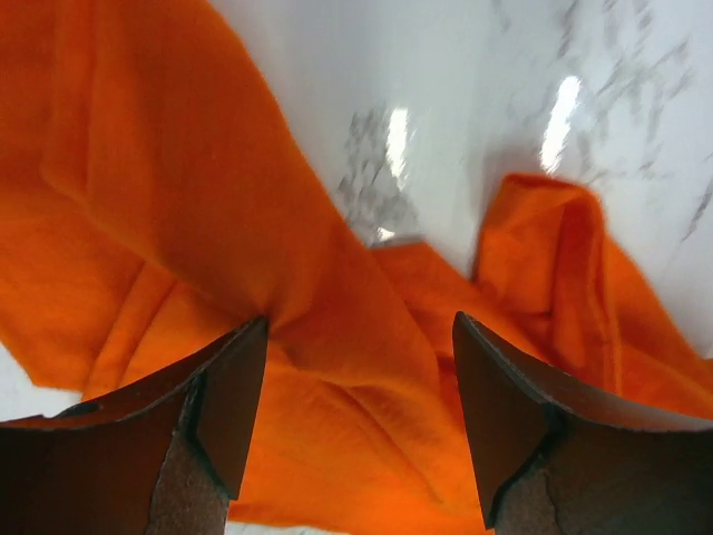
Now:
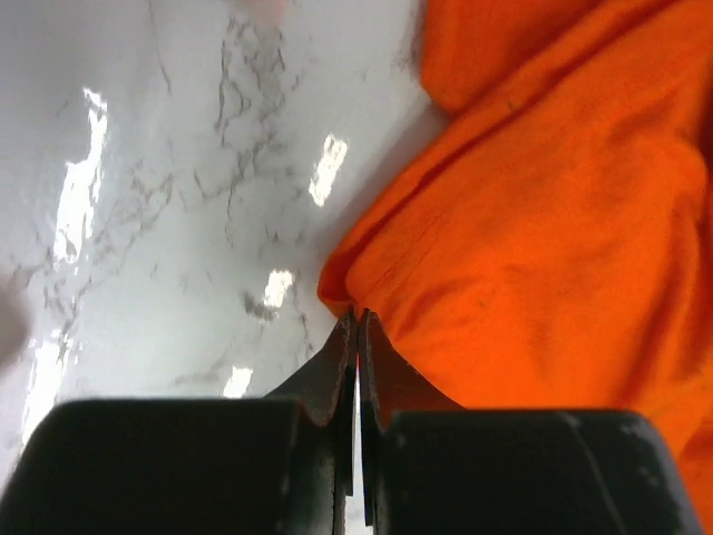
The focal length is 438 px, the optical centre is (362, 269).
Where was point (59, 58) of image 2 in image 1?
out of view
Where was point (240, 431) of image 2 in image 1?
on the gripper
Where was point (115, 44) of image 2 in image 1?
out of view
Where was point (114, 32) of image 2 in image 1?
out of view
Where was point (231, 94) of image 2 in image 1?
out of view
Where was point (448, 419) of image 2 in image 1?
on the gripper
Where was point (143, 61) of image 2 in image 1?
out of view
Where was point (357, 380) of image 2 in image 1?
on the gripper
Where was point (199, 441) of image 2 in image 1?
on the gripper
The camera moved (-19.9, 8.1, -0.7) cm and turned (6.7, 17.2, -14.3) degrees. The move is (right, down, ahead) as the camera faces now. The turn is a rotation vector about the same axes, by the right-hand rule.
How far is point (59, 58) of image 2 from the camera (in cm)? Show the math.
In image 1: out of view, so can't triangulate
Depth ~ 10.4 cm
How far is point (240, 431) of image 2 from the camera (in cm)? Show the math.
In image 1: it moves with the camera, so can't triangulate
Depth ~ 3.3 cm
